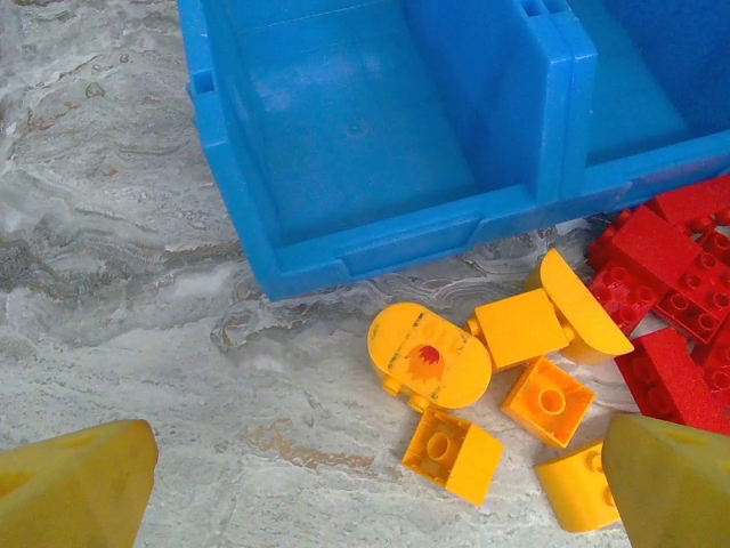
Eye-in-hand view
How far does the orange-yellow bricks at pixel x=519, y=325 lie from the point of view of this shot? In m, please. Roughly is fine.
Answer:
Roughly 0.22 meters.
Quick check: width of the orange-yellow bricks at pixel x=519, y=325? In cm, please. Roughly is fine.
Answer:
I'd put it at 4 centimeters.
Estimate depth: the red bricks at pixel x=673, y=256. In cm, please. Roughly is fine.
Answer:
Around 24 centimeters.
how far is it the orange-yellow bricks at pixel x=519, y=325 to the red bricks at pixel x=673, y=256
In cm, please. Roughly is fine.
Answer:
Around 9 centimeters, point to point.
